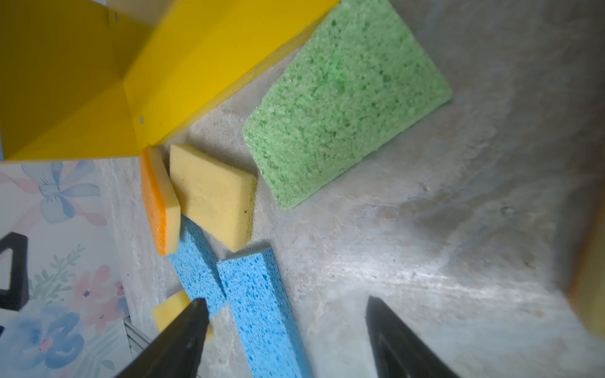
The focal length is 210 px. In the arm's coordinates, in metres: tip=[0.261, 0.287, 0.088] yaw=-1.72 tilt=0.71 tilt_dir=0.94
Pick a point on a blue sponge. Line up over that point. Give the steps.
Blue sponge: at (272, 341)
Where the gripper would land: (345, 250)
Error right in the image ≈ -0.061 m
Error up in the image ≈ -0.095 m
Image right, in the arm's axes = (cos(yaw), sin(yaw)) = (cos(-1.72), sin(-1.72)) = (-0.149, -0.989)
Image up, in the arm's axes = (-sin(yaw), cos(yaw)) = (0.989, -0.149)
Move = error right × image right + error up × image up = -0.061 × (-0.149, -0.989) + (-0.095) × (0.989, -0.149) = (-0.085, 0.074) m
Target = tip + move = (0.261, 0.287) + (-0.085, 0.074) = (0.176, 0.361) m
Distance to move = √((-0.085)² + 0.074²) = 0.113 m
Lined up before moving (within 0.02 m)? 0.113 ≥ 0.02, so no
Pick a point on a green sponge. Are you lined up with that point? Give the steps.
Green sponge: at (362, 83)
Where the gripper would land: (345, 250)
Error right in the image ≈ 0.013 m
Error up in the image ≈ 0.099 m
Image right, in the arm's axes = (cos(yaw), sin(yaw)) = (cos(-1.72), sin(-1.72)) = (-0.149, -0.989)
Image up, in the arm's axes = (-sin(yaw), cos(yaw)) = (0.989, -0.149)
Move = error right × image right + error up × image up = 0.013 × (-0.149, -0.989) + 0.099 × (0.989, -0.149) = (0.096, -0.028) m
Target = tip + move = (0.261, 0.287) + (0.096, -0.028) = (0.357, 0.259) m
Distance to move = √(0.096² + (-0.028)²) = 0.100 m
Lined up (within 0.02 m)? 0.100 ≥ 0.02, so no
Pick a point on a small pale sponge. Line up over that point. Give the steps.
Small pale sponge: at (215, 189)
Where the gripper would land: (345, 250)
Error right in the image ≈ -0.117 m
Error up in the image ≈ 0.034 m
Image right, in the arm's axes = (cos(yaw), sin(yaw)) = (cos(-1.72), sin(-1.72)) = (-0.149, -0.989)
Image up, in the arm's axes = (-sin(yaw), cos(yaw)) = (0.989, -0.149)
Move = error right × image right + error up × image up = -0.117 × (-0.149, -0.989) + 0.034 × (0.989, -0.149) = (0.051, 0.111) m
Target = tip + move = (0.261, 0.287) + (0.051, 0.111) = (0.312, 0.398) m
Distance to move = √(0.051² + 0.111²) = 0.122 m
Lined up before moving (within 0.02 m)? 0.122 ≥ 0.02, so no
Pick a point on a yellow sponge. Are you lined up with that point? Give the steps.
Yellow sponge: at (171, 307)
Where the gripper would land: (345, 250)
Error right in the image ≈ -0.232 m
Error up in the image ≈ -0.131 m
Image right, in the arm's axes = (cos(yaw), sin(yaw)) = (cos(-1.72), sin(-1.72)) = (-0.149, -0.989)
Image up, in the arm's axes = (-sin(yaw), cos(yaw)) = (0.989, -0.149)
Move = error right × image right + error up × image up = -0.232 × (-0.149, -0.989) + (-0.131) × (0.989, -0.149) = (-0.095, 0.249) m
Target = tip + move = (0.261, 0.287) + (-0.095, 0.249) = (0.166, 0.536) m
Distance to move = √((-0.095)² + 0.249²) = 0.267 m
Lined up (within 0.02 m)? 0.267 ≥ 0.02, so no
